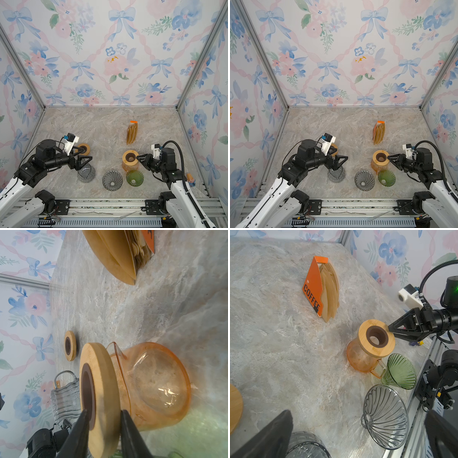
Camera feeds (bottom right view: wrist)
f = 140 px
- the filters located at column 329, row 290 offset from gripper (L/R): 8.2 centimetres to the left.
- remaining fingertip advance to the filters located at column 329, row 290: 35.1 centimetres.
